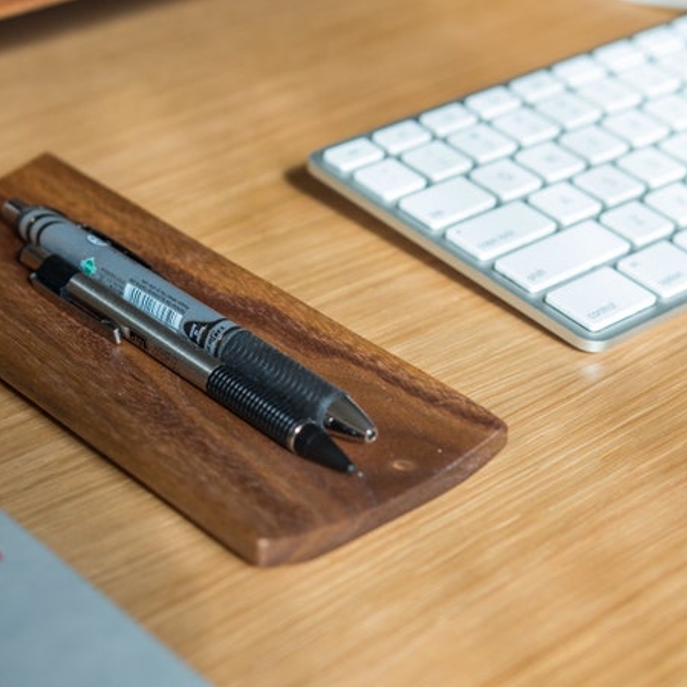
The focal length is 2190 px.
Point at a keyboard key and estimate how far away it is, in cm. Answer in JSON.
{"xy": [560, 256], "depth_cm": 50.1}
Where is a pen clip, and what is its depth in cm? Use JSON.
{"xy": [58, 289], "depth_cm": 48.5}
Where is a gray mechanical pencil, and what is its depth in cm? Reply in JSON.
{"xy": [187, 315], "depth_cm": 46.8}
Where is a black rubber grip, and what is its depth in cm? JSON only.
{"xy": [277, 372], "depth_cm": 45.2}
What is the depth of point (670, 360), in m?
0.487
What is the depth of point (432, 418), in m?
0.455
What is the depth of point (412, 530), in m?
0.437
